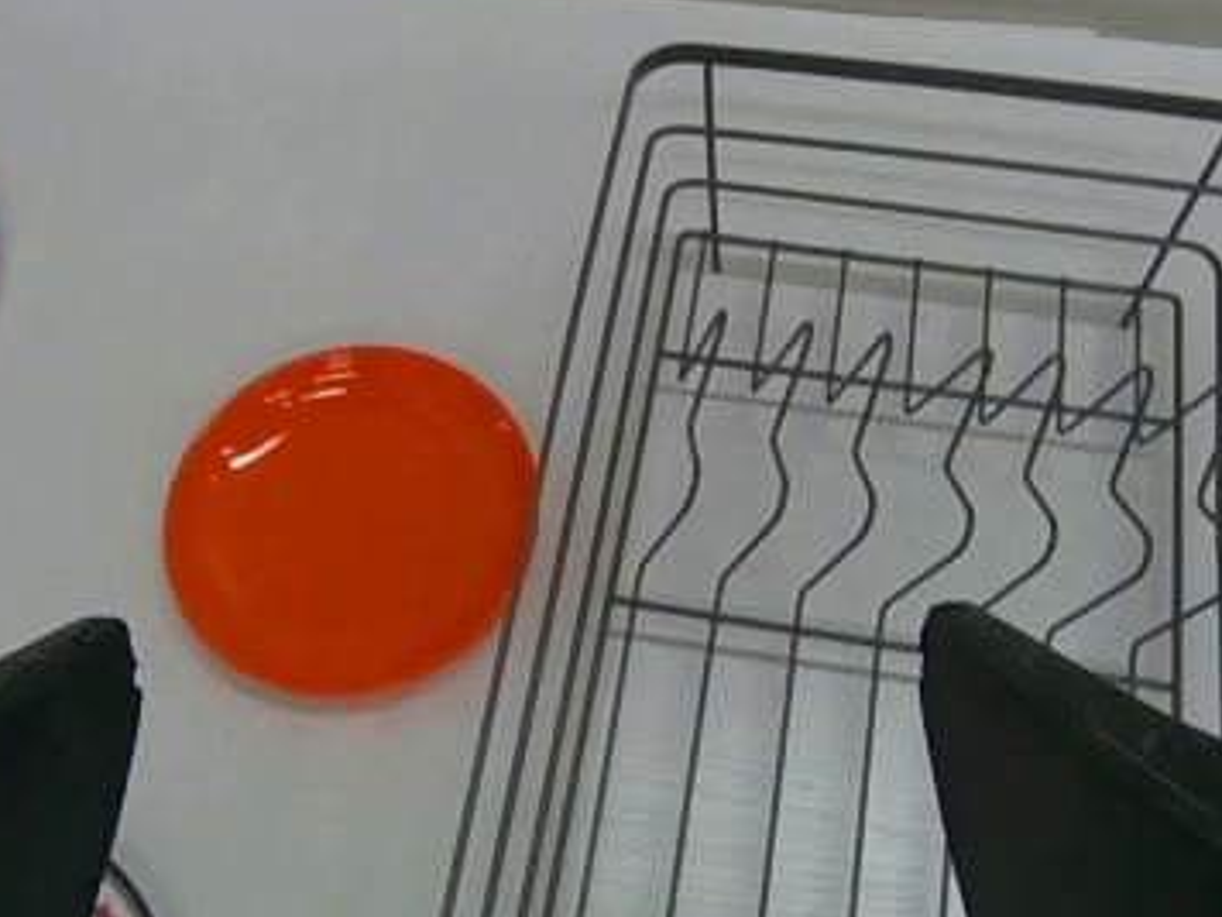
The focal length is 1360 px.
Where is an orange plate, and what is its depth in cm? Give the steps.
Location: (348, 503)
Endpoints: (166, 522), (526, 522)
Size in pixels = 526 − 166 = 360 px
Physical size ≈ 14.5 cm
Distance = focal length × physical size / size in pixels = 1360 × 14.5 / 360 = 54.8 cm
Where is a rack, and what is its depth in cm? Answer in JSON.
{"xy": [928, 334], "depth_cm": 57.7}
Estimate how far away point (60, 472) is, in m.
0.572
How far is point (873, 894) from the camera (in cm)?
47.5
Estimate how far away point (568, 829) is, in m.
0.494
